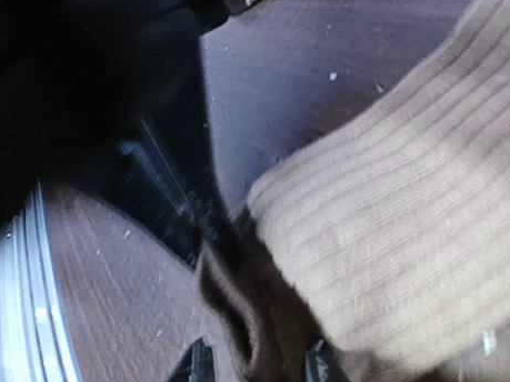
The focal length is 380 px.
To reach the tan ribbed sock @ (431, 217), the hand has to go right.
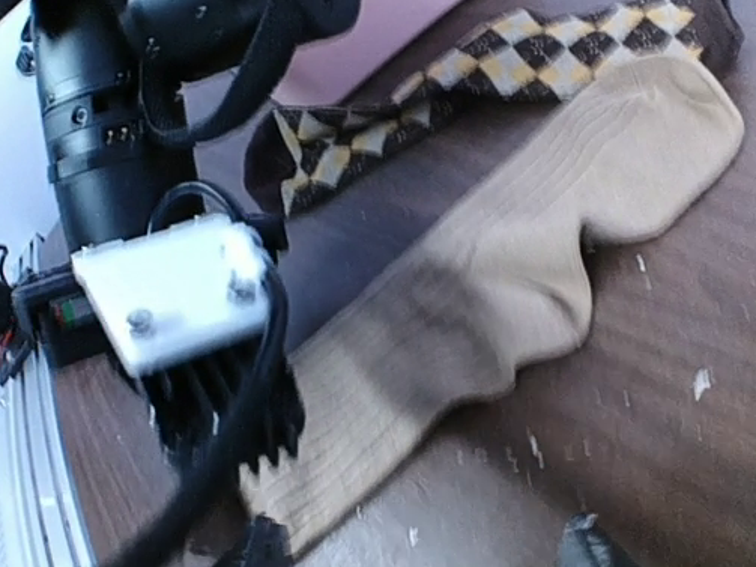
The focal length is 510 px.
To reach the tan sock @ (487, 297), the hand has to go right.
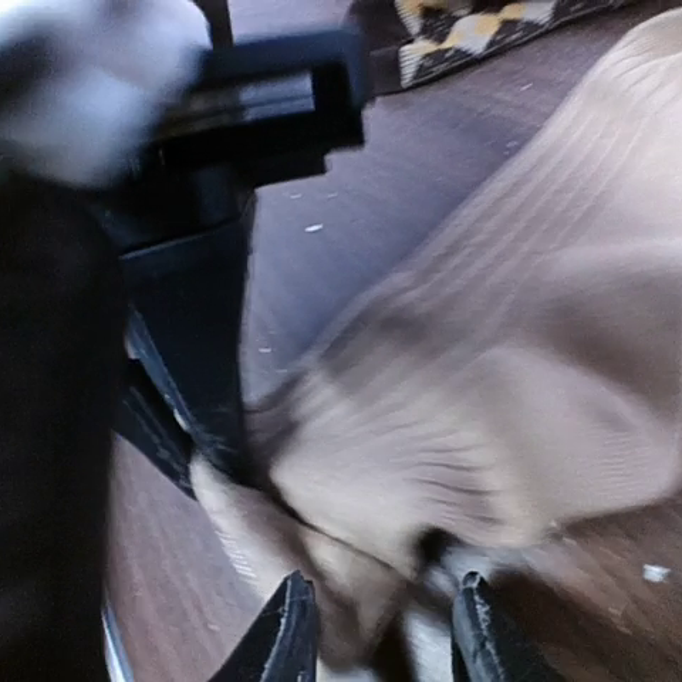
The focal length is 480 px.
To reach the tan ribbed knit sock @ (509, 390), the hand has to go right.
